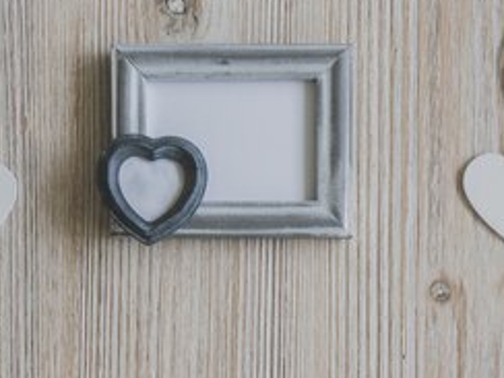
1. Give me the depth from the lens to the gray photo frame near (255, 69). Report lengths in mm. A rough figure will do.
678
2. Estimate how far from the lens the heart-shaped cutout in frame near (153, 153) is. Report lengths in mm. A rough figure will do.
669
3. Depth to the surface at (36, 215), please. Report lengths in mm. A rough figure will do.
693
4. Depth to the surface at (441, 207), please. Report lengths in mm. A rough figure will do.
690
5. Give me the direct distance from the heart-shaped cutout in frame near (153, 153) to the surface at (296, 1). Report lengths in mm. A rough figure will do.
91
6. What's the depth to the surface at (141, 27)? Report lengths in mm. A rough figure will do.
692
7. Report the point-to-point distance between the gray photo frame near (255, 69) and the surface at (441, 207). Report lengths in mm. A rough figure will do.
96
